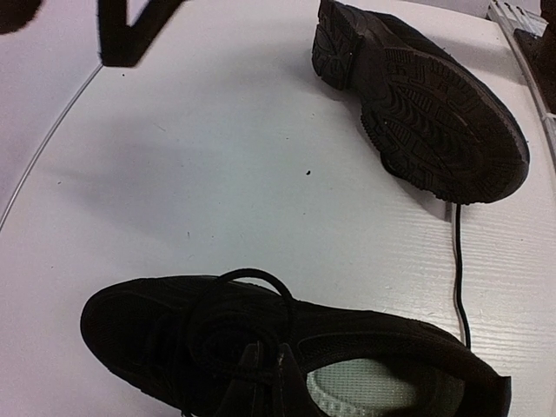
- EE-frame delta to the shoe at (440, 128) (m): right by 0.12 / up by 0.06 / forward by 0.13
